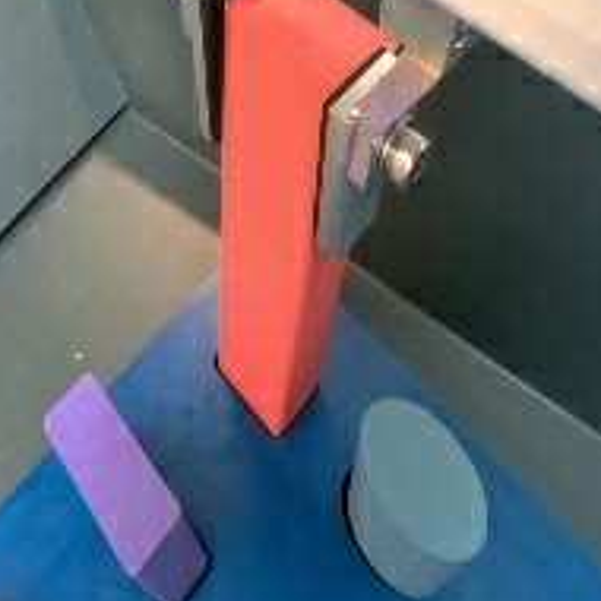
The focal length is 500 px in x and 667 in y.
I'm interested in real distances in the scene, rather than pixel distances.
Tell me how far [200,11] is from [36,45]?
0.279 meters

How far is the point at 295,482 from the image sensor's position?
0.648 feet

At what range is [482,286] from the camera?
0.269 metres

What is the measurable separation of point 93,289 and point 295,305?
195 mm

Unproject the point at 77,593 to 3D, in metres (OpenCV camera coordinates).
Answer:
(-0.085, 0.083, 0.184)

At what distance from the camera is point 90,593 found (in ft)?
0.605

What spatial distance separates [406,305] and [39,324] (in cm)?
22.2

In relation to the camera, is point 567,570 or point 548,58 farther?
point 567,570

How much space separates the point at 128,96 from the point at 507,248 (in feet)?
0.908

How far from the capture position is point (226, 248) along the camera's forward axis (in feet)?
0.545

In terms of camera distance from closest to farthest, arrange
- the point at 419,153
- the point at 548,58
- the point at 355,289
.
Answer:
the point at 548,58 < the point at 419,153 < the point at 355,289

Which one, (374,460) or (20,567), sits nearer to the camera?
(374,460)

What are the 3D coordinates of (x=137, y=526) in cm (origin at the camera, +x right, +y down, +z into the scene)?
(-4.9, 5.1, 14.8)

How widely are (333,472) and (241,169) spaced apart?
10.4cm

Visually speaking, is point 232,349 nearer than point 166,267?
Yes

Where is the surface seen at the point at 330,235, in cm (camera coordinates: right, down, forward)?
(0.7, -1.3, 12.7)

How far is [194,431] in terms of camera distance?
0.208 meters

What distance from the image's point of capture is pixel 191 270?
306 millimetres

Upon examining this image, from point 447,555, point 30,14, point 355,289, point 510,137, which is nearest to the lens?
point 447,555

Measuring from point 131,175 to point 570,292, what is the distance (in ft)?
0.896

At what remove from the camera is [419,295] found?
0.294 m

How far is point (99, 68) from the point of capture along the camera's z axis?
1.158 feet

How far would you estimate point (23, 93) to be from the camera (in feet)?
1.061
